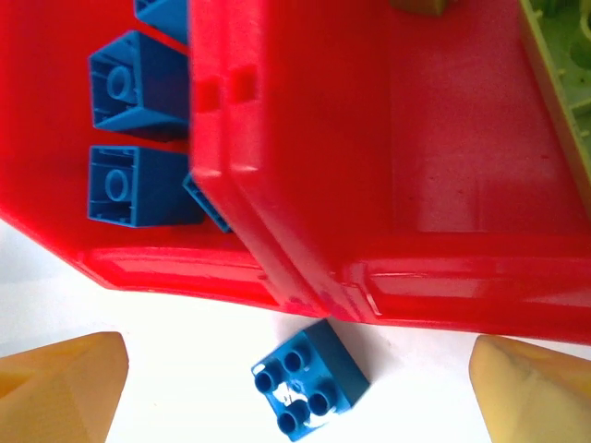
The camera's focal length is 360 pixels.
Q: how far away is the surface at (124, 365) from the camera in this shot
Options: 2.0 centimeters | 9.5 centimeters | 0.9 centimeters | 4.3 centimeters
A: 9.5 centimeters
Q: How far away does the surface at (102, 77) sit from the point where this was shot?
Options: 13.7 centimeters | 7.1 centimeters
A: 13.7 centimeters
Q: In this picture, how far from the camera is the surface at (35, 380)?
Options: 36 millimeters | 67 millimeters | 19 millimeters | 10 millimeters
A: 67 millimeters
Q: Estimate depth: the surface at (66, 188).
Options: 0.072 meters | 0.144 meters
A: 0.144 meters
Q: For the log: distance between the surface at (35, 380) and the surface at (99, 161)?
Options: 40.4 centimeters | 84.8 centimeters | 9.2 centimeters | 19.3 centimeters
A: 9.2 centimeters
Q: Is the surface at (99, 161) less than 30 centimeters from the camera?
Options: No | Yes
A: Yes
